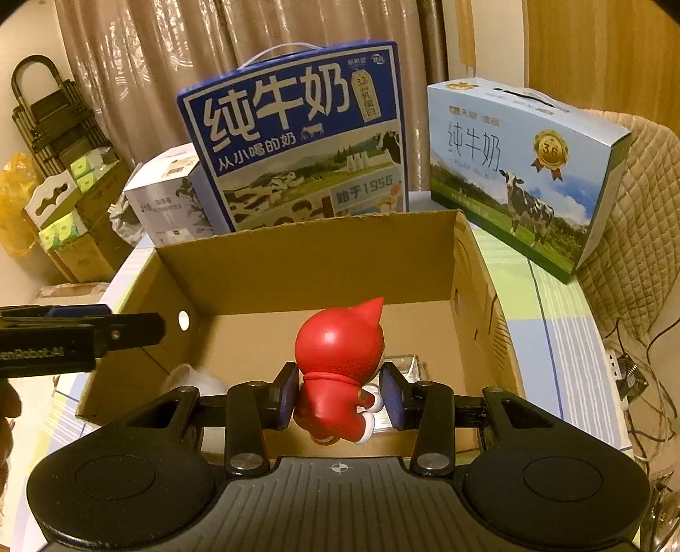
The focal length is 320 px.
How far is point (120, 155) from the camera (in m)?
1.40
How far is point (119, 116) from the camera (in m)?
1.23
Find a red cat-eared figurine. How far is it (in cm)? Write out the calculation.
Location: (338, 345)
Edges: (337, 439), (340, 308)
Apparent size = sqrt((340 - 337)**2 + (439 - 308)**2) = 131 px
Real size ~ 5.6 cm
Depth = focal length * real size / apparent size = 320 * 5.6 / 131 = 13.7 cm
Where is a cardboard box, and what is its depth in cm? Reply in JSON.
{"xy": [532, 167], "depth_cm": 30.7}
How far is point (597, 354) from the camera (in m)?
0.27
